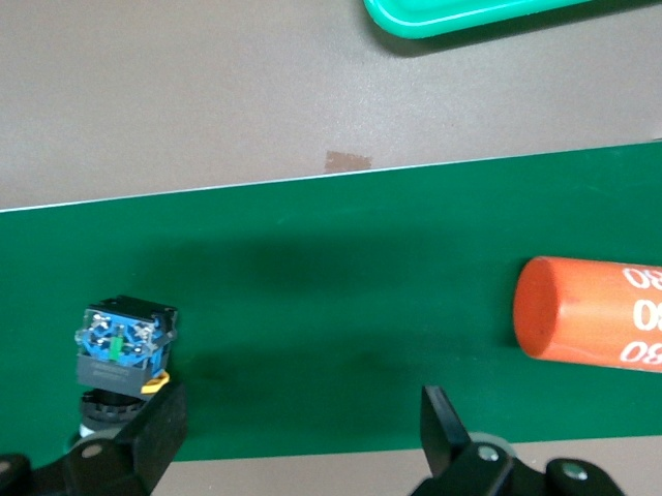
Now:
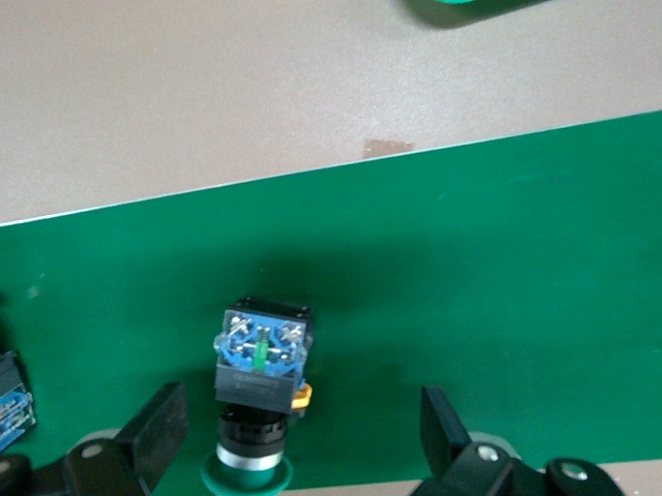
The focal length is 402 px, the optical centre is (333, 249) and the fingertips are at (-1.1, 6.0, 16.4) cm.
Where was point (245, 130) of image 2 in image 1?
[219, 136]
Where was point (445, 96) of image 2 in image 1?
[400, 117]
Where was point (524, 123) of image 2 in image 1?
[470, 146]
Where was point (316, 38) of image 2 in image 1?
[287, 56]
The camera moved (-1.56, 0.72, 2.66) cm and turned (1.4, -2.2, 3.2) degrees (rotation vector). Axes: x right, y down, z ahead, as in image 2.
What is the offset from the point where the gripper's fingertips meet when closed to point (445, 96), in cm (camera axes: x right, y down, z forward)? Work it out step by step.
Match in image 1: (400, 117)
Lens distortion: small
Without the rotation = (400, 117) rotated by (-1.4, 2.2, -3.2) degrees = (408, 123)
Disparity in x = 408 − 445 = -37 px
Pixels from centre = 408 − 333 = 75 px
Depth = (focal length × move right − pixels from centre × move ahead) ÷ disparity = (402 × (-1.56) − 75 × 2.66) ÷ (-37) = (-627.12 − 199.5) ÷ (-37) = -826.62 ÷ (-37) = 22.3 cm
Right of the camera = (x − centre x) × depth ÷ focal length = (445 − 333) × 22.3 ÷ 402 = 6.2 cm
Down from the camera = (y − centre y) × depth ÷ focal length = (96 − 249) × 22.3 ÷ 402 = -8.5 cm
Offset = (right, down, depth) − fingertips = (6.2, -8.5, 22.3) − (-1.1, 6.0, 16.4) = (7.3, -14.5, 5.9) cm
If I closed now, would that point be between the fingertips? no
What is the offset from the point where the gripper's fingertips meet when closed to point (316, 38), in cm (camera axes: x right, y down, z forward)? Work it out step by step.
Match in image 1: (287, 56)
Lens distortion: small
Without the rotation = (287, 56) rotated by (-1.4, 2.2, -3.2) degrees = (293, 71)
Disparity in y = 71 − 38 = 33 px
Pixels from centre = 71 − 249 = -178 px
Depth = (focal length × move down − pixels from centre × move ahead) ÷ disparity = (402 × 0.72 − (-178) × 2.66) ÷ 33 = (289.44 − (-473.48)) ÷ 33 = 762.92 ÷ 33 = 23.1 cm
Right of the camera ≈ -1.0 cm
Down from the camera ≈ -12.3 cm
Offset = (right, down, depth) − fingertips = (-1.0, -12.3, 23.1) − (-1.1, 6.0, 16.4) = (0.1, -18.3, 6.7) cm
If I closed now, would that point be between the fingertips? no
